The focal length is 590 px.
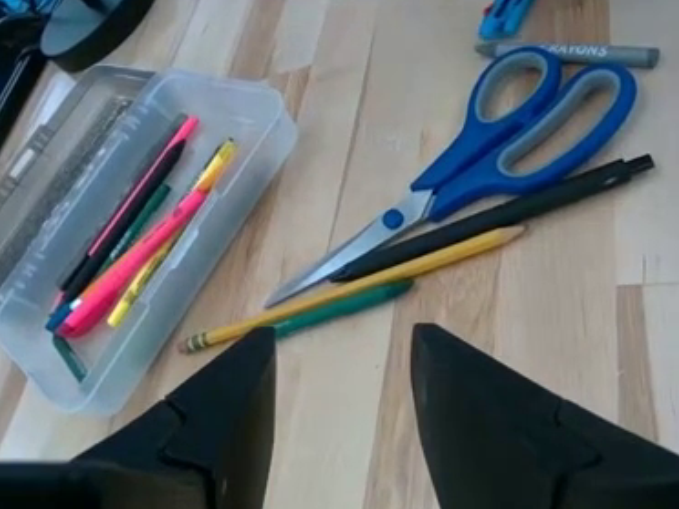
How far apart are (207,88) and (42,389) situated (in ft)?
0.694

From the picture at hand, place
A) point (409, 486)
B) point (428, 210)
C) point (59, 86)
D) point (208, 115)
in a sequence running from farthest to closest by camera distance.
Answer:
point (59, 86) > point (208, 115) > point (428, 210) > point (409, 486)

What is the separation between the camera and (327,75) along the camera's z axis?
1.247 ft

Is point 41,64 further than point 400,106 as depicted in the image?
Yes

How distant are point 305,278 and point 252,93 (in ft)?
0.396

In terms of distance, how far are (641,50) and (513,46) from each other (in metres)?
0.060

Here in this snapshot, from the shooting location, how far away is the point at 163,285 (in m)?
0.307

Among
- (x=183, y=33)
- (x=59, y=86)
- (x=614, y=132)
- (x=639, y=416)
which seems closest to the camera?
(x=639, y=416)

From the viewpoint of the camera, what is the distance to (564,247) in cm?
24.7

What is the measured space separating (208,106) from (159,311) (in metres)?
0.160

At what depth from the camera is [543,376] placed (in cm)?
22.7

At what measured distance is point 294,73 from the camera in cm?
40.0

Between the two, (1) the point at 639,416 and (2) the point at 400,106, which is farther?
(2) the point at 400,106

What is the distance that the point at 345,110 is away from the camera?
355 mm

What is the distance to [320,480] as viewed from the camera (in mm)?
249

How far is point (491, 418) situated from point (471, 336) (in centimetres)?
17.9

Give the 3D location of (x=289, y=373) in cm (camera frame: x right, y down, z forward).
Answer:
(-2.5, 5.7, 28.3)

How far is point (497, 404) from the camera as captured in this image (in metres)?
0.075

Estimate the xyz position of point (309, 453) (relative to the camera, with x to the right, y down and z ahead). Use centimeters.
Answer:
(-1.4, 8.7, 25.8)

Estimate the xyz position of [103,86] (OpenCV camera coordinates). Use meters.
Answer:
(-0.208, -0.147, 0.502)

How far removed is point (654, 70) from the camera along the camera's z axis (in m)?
0.267

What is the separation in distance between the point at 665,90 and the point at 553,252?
86mm
